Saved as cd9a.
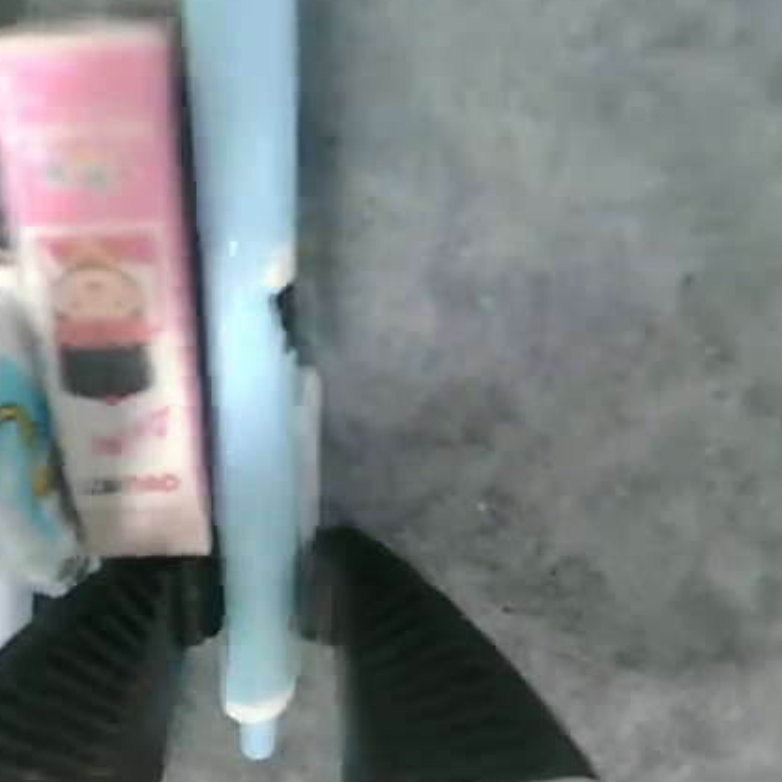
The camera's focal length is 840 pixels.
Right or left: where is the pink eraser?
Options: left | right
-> left
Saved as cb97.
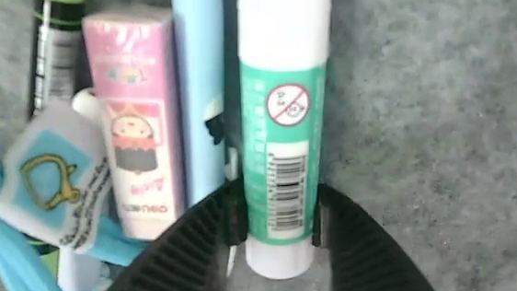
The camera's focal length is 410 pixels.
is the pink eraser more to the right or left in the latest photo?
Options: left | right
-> left
